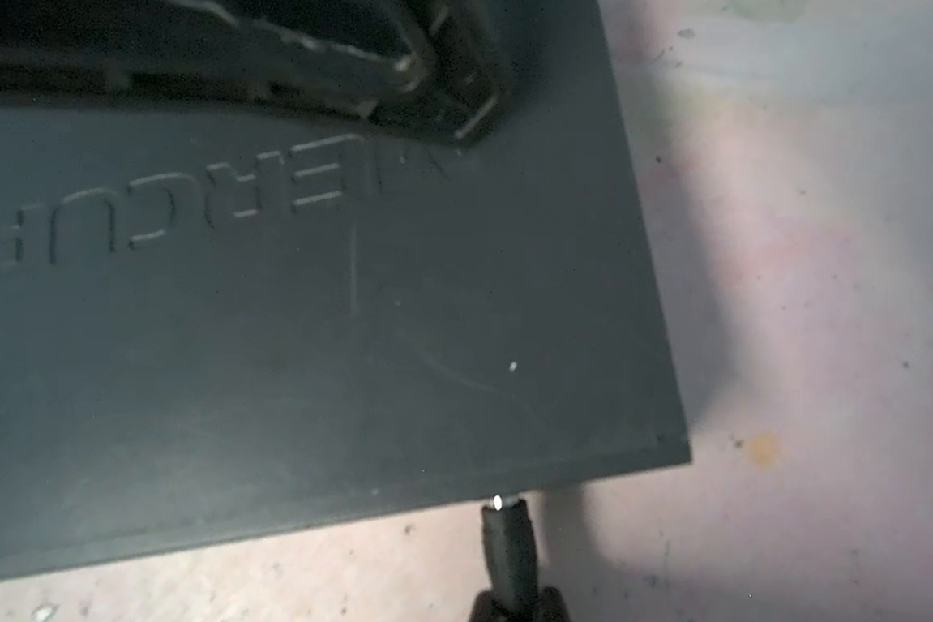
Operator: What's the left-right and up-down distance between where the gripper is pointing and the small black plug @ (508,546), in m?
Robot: 0.000 metres to the right, then 0.014 metres up
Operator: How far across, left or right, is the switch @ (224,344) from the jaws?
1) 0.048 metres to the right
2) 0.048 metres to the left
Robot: 2
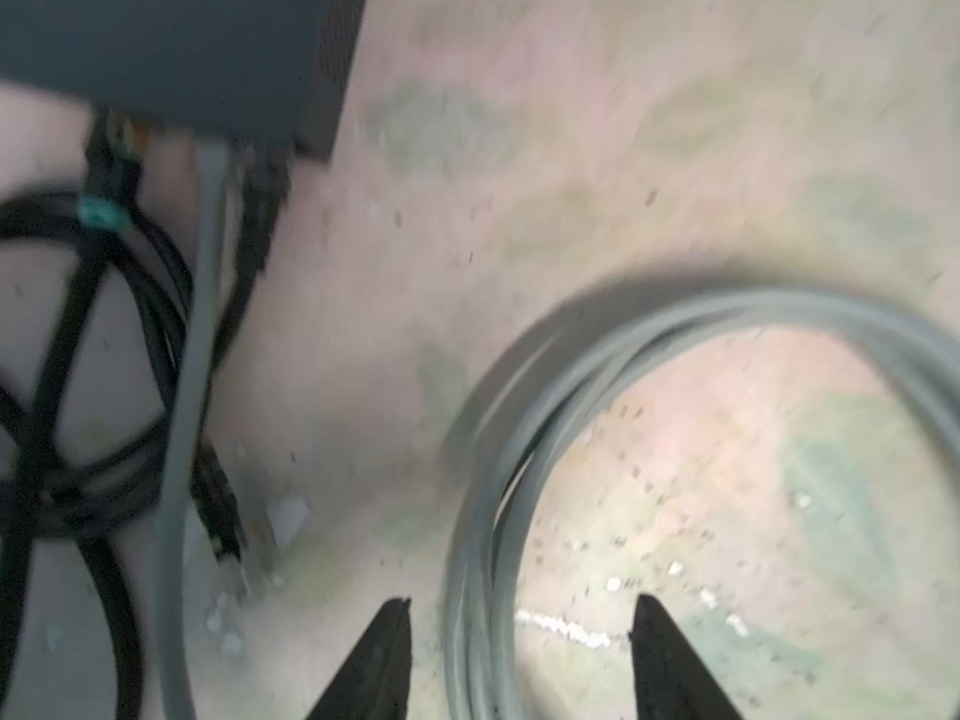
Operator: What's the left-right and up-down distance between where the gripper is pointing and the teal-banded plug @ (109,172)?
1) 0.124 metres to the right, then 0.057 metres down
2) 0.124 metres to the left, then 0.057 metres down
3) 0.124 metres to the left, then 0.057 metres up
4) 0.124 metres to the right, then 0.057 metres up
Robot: 3
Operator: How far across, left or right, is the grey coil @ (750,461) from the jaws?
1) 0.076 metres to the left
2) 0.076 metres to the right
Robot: 2
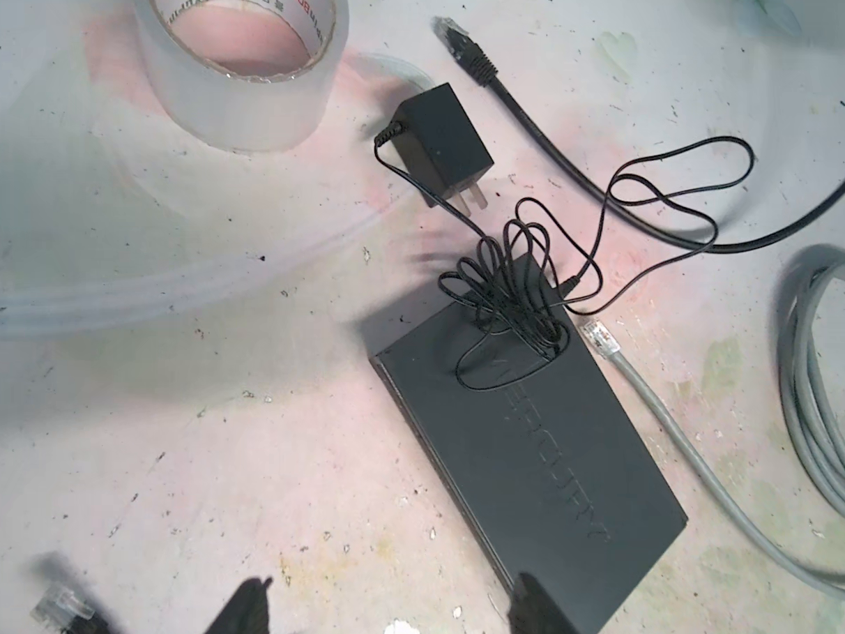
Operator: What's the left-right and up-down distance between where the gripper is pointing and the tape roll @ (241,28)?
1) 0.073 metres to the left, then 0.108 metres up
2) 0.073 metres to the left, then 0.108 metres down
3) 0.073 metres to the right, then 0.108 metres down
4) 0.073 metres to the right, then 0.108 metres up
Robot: 1
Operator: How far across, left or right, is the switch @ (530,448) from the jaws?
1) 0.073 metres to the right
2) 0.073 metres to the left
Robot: 1
